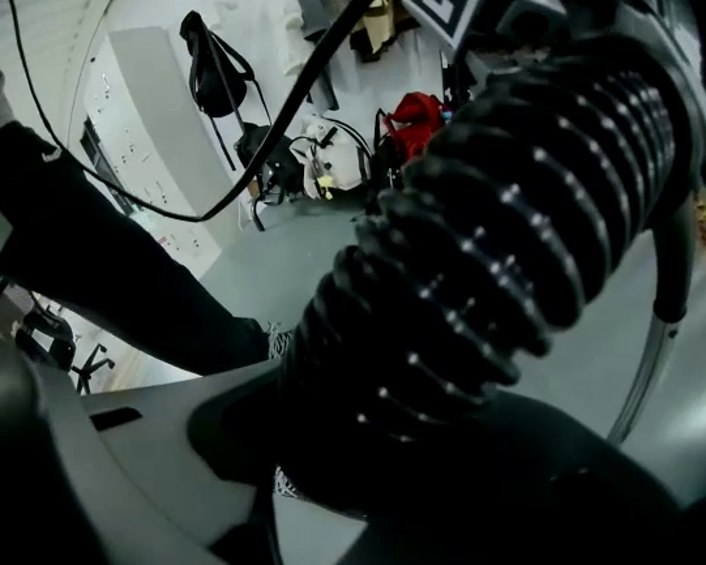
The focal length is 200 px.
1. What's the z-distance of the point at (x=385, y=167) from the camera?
68.5 centimetres.
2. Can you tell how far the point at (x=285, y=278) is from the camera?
75.7 centimetres.
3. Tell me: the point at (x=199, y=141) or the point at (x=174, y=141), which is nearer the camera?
The point at (x=174, y=141).
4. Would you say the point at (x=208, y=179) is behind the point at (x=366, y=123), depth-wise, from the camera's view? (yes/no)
Yes.
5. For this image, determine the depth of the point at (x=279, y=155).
76.3 centimetres.
